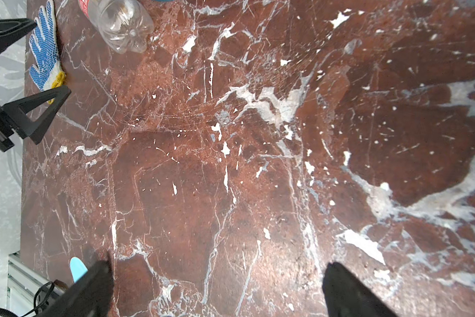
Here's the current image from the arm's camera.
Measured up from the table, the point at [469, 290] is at 0.0 centimetres.
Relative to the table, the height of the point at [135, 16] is 3.7 centimetres.
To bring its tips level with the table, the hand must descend 12.9 centimetres.
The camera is 20.7 centimetres above the table.
